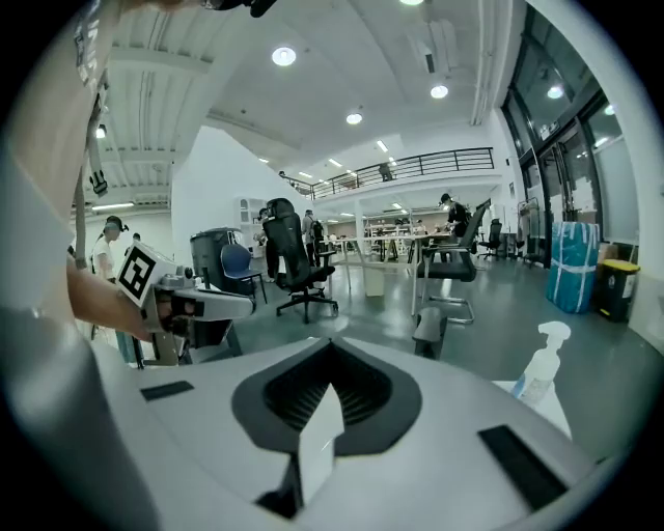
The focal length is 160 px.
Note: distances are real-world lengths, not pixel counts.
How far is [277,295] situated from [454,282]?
9.455 feet

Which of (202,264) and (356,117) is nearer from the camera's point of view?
(202,264)

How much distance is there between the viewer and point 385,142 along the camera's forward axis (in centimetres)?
551.3

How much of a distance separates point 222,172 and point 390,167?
18.760 ft

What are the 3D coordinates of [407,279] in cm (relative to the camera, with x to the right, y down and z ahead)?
(130.0, 30.8, 256.8)

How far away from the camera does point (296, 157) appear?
283.65 inches

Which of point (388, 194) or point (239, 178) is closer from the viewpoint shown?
point (239, 178)

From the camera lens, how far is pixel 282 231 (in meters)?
1.298

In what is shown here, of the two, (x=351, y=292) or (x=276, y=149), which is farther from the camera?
(x=276, y=149)

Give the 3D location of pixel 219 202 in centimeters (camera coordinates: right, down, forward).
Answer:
(-228.8, -119.6, 263.2)

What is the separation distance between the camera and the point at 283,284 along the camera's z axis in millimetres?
1434

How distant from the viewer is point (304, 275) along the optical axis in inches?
53.81

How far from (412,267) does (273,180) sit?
13.725ft

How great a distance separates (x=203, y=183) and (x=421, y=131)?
23.217 ft

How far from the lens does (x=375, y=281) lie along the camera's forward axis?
1897 mm

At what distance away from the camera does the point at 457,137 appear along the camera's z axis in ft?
12.118

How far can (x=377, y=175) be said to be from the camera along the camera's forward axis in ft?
20.039

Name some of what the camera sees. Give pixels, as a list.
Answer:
- white spray bottle (540, 363)
